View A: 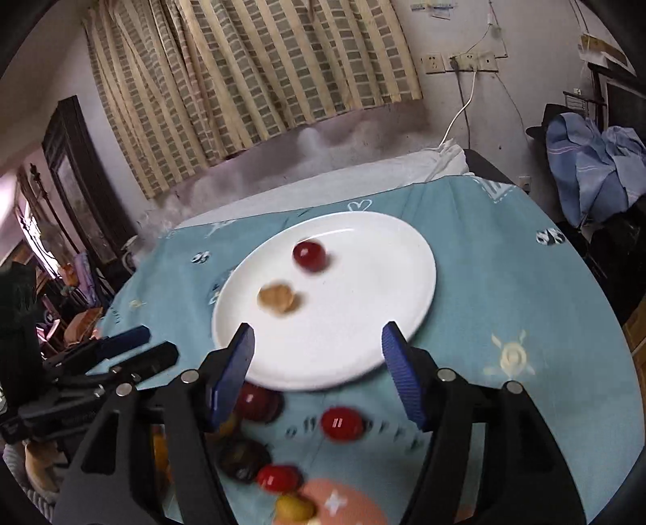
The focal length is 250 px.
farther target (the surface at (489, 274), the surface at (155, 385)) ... the surface at (155, 385)
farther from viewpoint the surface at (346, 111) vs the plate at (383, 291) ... the surface at (346, 111)
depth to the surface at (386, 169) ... 48.7cm
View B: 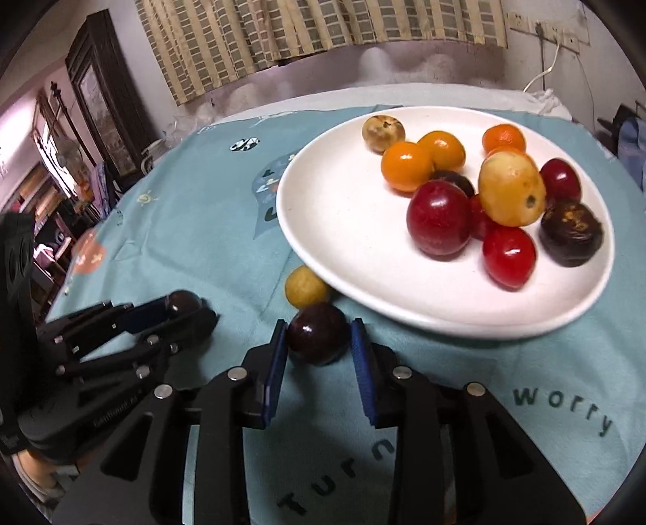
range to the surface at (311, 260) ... 11.5cm
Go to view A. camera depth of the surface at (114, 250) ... 121.9cm
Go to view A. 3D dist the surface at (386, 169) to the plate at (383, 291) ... 33.3cm
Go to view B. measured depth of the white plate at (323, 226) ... 16.5cm
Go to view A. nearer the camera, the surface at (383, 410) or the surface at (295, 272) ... the surface at (383, 410)
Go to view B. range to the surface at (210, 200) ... 25.7cm
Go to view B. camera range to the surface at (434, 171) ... 14.8cm
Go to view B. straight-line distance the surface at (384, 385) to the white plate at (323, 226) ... 11.4cm
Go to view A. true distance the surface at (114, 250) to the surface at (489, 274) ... 183.2cm
